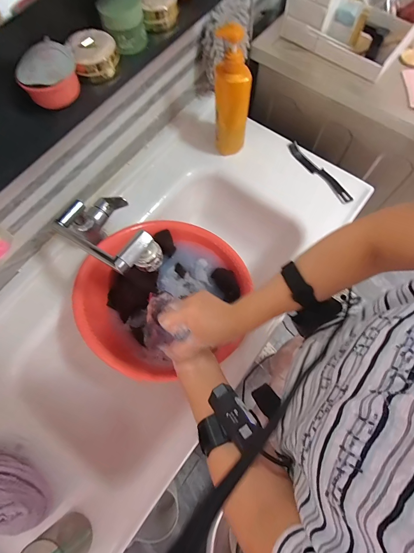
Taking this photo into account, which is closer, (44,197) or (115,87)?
(115,87)

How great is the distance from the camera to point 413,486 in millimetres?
171

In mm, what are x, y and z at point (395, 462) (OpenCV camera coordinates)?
(120, 119, 185)

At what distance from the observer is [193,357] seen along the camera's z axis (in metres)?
0.424

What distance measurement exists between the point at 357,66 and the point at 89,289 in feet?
2.469

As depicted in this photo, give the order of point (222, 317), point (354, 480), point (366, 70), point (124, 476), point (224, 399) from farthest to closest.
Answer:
point (366, 70), point (124, 476), point (222, 317), point (224, 399), point (354, 480)

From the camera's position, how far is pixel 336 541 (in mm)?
208

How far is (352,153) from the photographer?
0.723m

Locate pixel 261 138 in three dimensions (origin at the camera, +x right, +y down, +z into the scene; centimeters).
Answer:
(14.0, -35.7, 75.0)

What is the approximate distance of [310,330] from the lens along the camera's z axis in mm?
429

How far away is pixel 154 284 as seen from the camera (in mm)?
683

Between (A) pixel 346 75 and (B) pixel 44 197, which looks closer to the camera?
(B) pixel 44 197

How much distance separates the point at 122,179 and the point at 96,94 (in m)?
0.257

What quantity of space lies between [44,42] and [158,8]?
179 mm

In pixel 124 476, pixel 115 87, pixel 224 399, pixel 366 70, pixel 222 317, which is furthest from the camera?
pixel 366 70

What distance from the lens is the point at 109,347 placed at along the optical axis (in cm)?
54.3

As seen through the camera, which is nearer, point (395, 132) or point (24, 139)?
point (24, 139)

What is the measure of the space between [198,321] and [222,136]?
1.573ft

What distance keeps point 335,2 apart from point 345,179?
1.129 ft

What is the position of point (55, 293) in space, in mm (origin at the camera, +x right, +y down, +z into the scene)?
(-349, 38, 667)

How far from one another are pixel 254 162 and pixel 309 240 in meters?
0.246

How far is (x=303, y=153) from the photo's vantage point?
0.718 meters

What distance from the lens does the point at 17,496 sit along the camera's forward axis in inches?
18.23
